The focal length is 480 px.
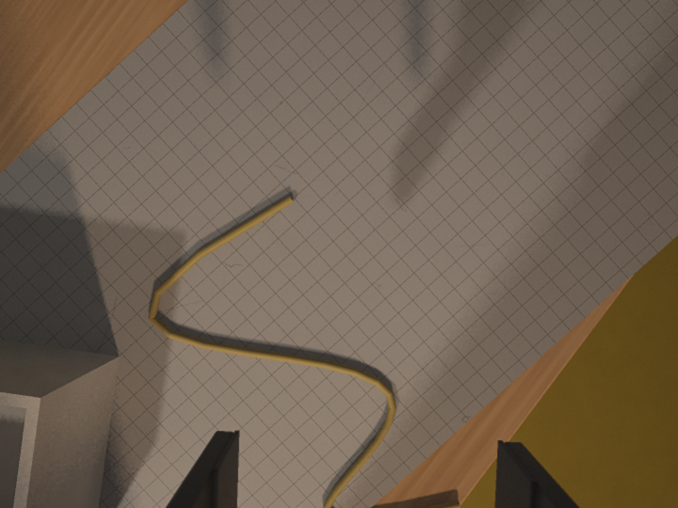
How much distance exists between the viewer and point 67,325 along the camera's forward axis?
237mm

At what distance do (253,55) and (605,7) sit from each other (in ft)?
0.569

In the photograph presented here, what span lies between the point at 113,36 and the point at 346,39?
4.48 inches

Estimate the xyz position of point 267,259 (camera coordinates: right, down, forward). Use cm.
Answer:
(-3.5, 0.3, 23.6)

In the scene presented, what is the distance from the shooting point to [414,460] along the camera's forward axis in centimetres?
23.9

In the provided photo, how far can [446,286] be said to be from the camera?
237 millimetres

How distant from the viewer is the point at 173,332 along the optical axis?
9.21 inches

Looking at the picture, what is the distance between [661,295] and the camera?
932mm

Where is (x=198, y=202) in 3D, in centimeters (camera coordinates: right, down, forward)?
(-6.9, -2.5, 23.5)

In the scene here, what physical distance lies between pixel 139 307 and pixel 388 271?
0.125 m

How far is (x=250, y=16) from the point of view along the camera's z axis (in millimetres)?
233

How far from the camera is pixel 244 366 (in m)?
0.238

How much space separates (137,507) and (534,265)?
23.3cm

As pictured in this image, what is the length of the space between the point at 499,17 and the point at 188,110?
159 mm

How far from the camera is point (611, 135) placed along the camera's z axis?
23.5 centimetres

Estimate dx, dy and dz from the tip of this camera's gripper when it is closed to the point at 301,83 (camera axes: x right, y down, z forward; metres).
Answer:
(-0.026, -0.149, 0.093)

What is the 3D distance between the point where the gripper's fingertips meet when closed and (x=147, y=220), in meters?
0.162

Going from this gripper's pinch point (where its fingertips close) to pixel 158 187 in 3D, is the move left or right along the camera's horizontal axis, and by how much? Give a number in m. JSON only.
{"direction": "left", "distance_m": 0.097}

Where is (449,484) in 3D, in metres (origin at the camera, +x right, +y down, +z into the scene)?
(0.056, 0.116, 0.240)

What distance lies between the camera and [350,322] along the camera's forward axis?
0.237m

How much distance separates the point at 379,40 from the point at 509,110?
0.239ft
